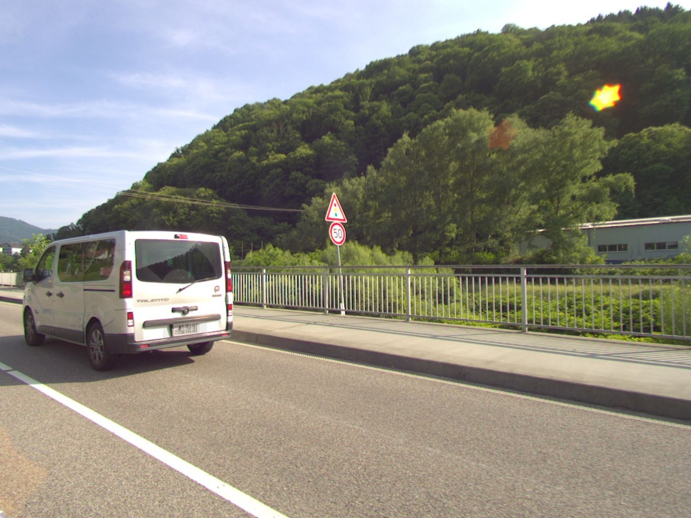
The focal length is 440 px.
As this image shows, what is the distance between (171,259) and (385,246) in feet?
243

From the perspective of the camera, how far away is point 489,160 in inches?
2706

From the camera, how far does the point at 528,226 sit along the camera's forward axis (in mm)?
63569

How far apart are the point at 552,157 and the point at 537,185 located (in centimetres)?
1327

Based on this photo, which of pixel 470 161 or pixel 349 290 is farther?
pixel 470 161

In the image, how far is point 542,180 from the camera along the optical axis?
6617cm

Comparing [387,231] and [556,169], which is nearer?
[556,169]

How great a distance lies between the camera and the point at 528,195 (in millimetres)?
64328

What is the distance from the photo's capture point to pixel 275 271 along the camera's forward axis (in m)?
6.17

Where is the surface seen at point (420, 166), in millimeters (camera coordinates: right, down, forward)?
(12480, -14973, 75269)

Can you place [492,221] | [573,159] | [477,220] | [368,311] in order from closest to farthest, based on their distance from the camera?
[368,311]
[573,159]
[492,221]
[477,220]

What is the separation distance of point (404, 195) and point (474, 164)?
11.9m

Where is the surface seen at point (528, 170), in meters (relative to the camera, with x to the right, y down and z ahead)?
(26.19, -12.37, 66.09)

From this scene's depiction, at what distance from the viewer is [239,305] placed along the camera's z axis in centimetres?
556

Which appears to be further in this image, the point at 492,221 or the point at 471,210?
the point at 471,210

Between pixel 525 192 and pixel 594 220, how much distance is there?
9.19m

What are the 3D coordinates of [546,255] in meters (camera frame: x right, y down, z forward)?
(28.50, -0.50, 65.85)

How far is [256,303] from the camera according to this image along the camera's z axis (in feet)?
19.0

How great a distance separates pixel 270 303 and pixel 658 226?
257 feet

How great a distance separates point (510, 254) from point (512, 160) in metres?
13.9

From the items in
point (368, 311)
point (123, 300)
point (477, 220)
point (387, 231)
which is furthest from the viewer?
point (387, 231)

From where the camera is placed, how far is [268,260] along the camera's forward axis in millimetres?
6031

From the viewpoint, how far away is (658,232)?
225 ft
